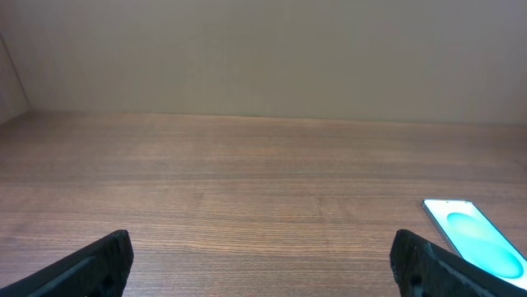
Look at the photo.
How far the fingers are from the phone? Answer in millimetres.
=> 345
